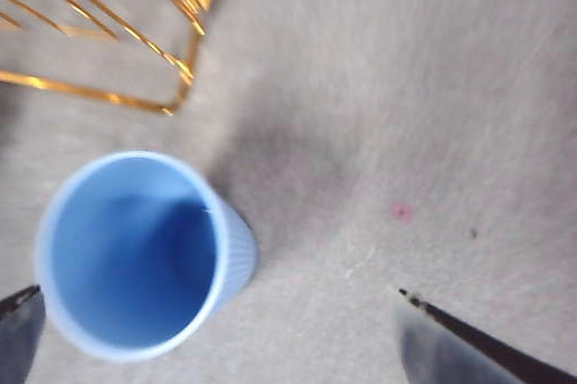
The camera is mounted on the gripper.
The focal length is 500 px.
Would moving the gripper 0.23 meters in its pointing direction leave it still before the light blue ribbed cup near (143, 251)?

no

Compute the lateral displacement of the light blue ribbed cup near (143, 251) from the center of the fingertips.

Laterally, the light blue ribbed cup near (143, 251) lies away from the gripper tips by 0.048 meters left.

